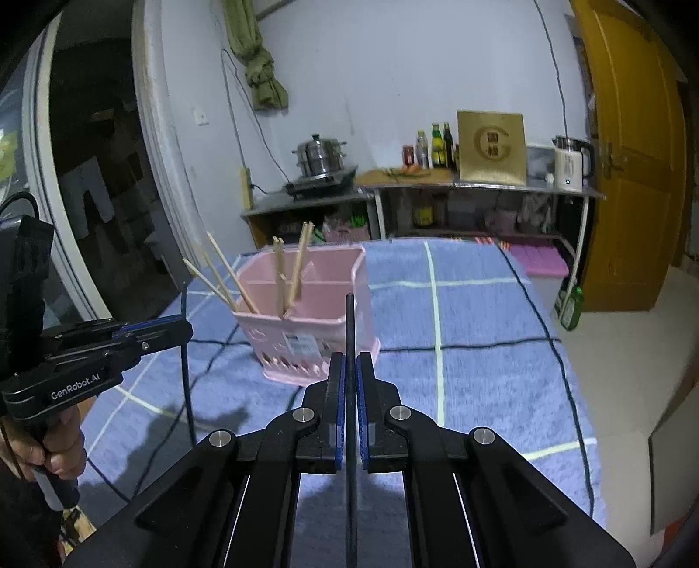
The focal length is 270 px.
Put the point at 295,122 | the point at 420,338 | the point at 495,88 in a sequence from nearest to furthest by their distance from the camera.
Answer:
the point at 420,338
the point at 495,88
the point at 295,122

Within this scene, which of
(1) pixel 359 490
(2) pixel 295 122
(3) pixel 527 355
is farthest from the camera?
(2) pixel 295 122

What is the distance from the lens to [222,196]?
3.977 ft

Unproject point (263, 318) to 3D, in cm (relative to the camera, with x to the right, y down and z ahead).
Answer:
(-8.8, 2.7, 27.0)

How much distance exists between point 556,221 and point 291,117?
68.55 inches

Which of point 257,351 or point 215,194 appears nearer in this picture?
point 257,351

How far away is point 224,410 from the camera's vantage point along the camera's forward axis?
297 mm

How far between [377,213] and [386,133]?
58.4 centimetres

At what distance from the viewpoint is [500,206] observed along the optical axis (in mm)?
1277

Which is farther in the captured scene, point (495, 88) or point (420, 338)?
point (495, 88)

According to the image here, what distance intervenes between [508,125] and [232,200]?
135.7cm

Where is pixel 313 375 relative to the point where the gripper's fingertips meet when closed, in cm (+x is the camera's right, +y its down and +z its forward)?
(-4.1, 6.0, 17.8)

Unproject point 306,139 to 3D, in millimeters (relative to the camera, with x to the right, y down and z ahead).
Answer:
(-260, -974, 1495)

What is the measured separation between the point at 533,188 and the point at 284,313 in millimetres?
1122

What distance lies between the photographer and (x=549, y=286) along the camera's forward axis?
106.8 centimetres

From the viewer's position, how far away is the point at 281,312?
0.878 feet

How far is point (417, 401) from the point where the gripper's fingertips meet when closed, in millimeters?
177

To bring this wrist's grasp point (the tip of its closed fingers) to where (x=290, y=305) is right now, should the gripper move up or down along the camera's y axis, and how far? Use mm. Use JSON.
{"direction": "up", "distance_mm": 23}

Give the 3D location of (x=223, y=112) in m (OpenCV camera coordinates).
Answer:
(-0.668, -0.967, 1.088)

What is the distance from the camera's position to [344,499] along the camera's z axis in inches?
7.55

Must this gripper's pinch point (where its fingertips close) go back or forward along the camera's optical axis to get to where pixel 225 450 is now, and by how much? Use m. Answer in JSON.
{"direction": "back", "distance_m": 0.070}

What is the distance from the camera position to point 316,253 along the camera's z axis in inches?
12.63

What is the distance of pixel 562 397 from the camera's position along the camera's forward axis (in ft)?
0.693

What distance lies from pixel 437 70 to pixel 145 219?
319.2cm

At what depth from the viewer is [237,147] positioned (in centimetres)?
123.6

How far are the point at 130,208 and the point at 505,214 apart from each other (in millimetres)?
3658

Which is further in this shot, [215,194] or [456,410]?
[215,194]
